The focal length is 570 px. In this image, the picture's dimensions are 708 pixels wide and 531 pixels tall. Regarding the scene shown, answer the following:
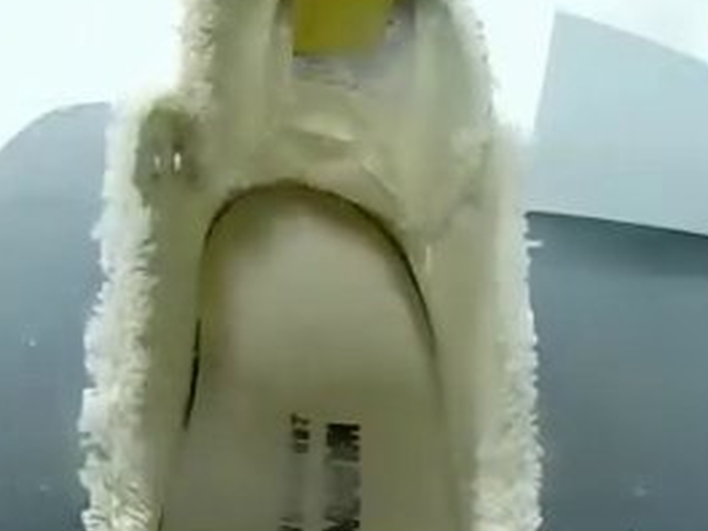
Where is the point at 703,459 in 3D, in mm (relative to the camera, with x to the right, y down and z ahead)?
(134, 66, 175)

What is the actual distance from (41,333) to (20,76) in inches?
54.96

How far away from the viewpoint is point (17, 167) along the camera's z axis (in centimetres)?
38.7

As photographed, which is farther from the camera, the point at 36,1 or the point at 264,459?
the point at 36,1

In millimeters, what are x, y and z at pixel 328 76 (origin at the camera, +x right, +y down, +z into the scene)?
(-6, -48, 138)

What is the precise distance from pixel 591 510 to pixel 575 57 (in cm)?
28.6

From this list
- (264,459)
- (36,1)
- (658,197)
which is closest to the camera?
(264,459)

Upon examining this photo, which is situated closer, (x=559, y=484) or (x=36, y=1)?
(x=559, y=484)

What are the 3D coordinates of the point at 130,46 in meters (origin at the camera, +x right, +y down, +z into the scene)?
(-0.547, -0.580, 1.292)

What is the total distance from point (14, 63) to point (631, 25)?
1.699 metres

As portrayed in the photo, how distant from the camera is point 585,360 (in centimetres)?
22.4

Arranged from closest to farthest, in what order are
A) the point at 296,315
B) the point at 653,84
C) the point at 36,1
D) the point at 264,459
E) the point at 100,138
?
the point at 264,459 → the point at 296,315 → the point at 653,84 → the point at 100,138 → the point at 36,1

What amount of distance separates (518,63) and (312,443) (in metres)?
0.316

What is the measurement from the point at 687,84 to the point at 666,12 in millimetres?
1463

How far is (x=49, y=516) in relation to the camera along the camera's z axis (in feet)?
0.411

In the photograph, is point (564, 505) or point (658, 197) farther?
point (658, 197)

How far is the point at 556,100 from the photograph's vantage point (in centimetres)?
34.4

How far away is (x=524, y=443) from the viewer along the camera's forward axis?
93 millimetres

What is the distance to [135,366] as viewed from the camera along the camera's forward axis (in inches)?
3.53

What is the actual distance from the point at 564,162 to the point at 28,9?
4.566ft

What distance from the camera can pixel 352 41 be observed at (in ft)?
0.425

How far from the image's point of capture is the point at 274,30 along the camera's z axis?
12.7 centimetres

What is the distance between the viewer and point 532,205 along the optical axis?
14.87 inches
